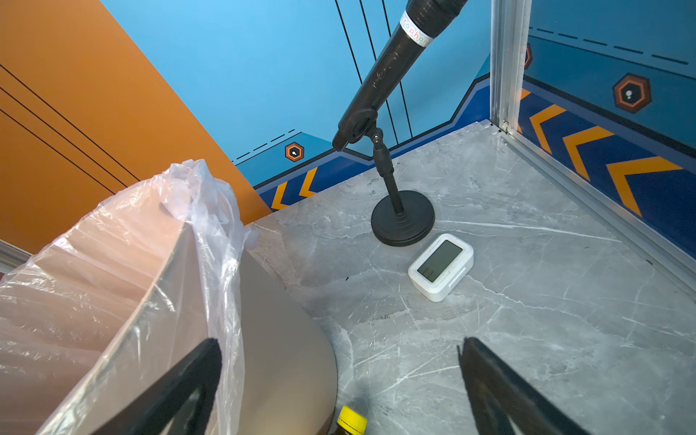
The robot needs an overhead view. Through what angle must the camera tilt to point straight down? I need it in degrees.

around 46°

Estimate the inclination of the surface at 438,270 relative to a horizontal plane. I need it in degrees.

around 2°

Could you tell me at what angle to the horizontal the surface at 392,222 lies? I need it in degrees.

around 9°

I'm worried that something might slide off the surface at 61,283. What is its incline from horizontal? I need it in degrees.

around 73°

